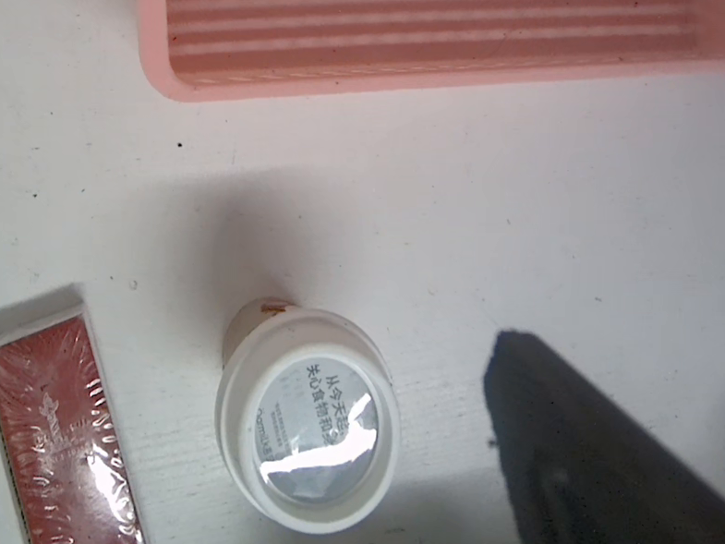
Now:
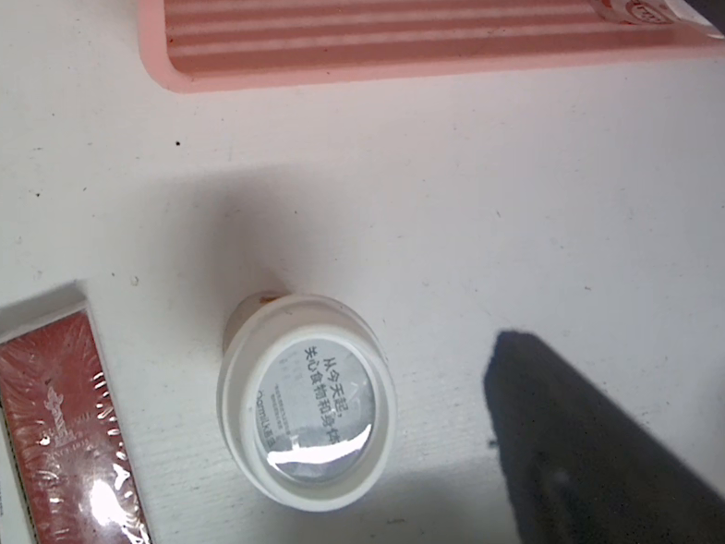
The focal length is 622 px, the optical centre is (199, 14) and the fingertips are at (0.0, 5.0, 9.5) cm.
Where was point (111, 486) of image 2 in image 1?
[106, 492]
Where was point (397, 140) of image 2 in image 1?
[406, 145]
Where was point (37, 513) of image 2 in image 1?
[31, 518]
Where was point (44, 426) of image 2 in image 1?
[39, 431]
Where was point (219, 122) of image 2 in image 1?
[222, 123]
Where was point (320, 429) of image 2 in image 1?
[321, 445]
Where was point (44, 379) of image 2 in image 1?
[40, 384]
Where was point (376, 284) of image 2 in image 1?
[381, 292]
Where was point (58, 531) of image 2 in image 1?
[53, 537]
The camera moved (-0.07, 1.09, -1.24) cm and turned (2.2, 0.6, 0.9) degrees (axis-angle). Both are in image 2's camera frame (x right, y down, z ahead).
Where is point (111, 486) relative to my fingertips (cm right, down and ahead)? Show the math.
Match in image 1: (106, 492)
Lens distortion: small
Corrected for the turn = (106, 492) rotated by (-2.2, -0.6, -0.9) degrees = (104, 533)
Disparity in y = 533 - 486 = 47 px
Pixels from centre = 533 - 14 = 519 px
Depth = (focal length * move down - pixels from centre * move ahead) / disparity = (622 * 1.09 - 519 * (-1.24)) / 47 = (677.98 - (-643.56)) / 47 = 1321.54 / 47 = 28.1 cm
Right of the camera ≈ -4.0 cm
Down from the camera ≈ 20.0 cm
From the fingertips = (right, down, depth) - fingertips = (-4.0, 20.0, 28.1) - (0.0, 5.0, 9.5) = (-4.0, 15.0, 18.6) cm
Between the fingers? no
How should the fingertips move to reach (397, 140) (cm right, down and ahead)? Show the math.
Match in image 1: (406, 145)
Lens distortion: small
Corrected for the turn = (406, 145) rotated by (-2.2, -0.6, -0.9) degrees = (403, 166)
Disparity in y = 166 - 140 = 26 px
Pixels from centre = 166 - 14 = 152 px
Depth = (focal length * move down - pixels from centre * move ahead) / disparity = (622 * 1.09 - 152 * (-1.24)) / 26 = (677.98 - (-188.48)) / 26 = 866.46 / 26 = 33.3 cm
Right of the camera ≈ 10.6 cm
Down from the camera ≈ 6.3 cm
From the fingertips = (right, down, depth) - fingertips = (10.6, 6.3, 33.3) - (0.0, 5.0, 9.5) = (10.6, 1.3, 23.8) cm
Between the fingers? no
